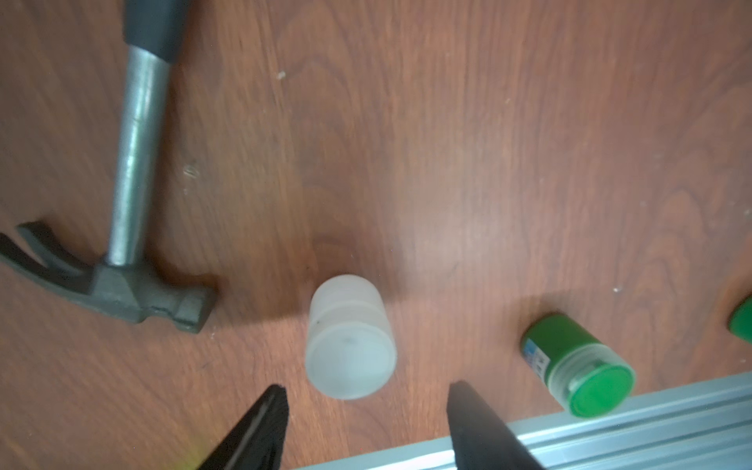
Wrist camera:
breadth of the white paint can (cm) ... 3.0
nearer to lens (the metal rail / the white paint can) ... white paint can
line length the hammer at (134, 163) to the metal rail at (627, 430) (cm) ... 32.1
